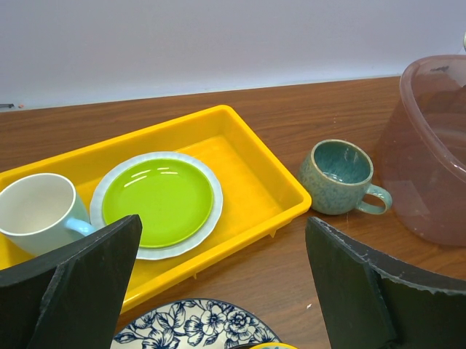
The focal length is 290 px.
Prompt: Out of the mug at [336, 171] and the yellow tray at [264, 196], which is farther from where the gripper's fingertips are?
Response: the mug

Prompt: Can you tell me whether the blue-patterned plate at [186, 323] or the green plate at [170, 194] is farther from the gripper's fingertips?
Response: the green plate

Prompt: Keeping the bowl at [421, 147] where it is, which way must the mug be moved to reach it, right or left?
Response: right

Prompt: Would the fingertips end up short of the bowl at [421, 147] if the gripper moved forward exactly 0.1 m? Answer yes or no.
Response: yes

